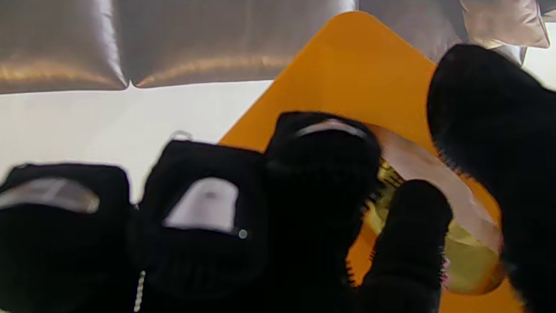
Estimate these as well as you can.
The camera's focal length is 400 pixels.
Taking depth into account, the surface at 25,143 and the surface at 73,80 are 4.3 inches apart.
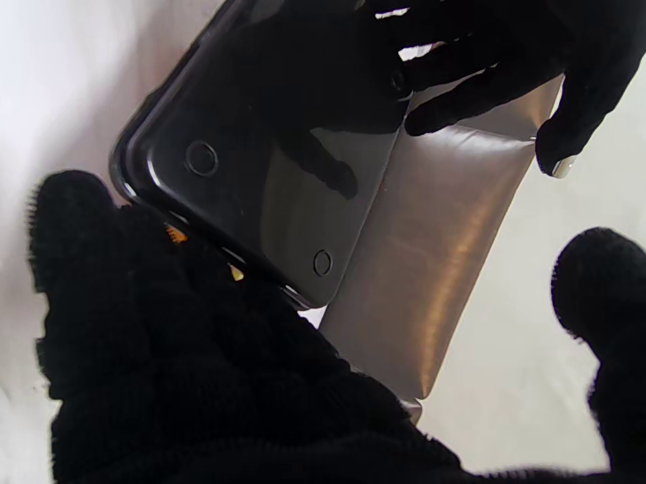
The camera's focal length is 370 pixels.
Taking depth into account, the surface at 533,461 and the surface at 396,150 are 17.3 inches apart.
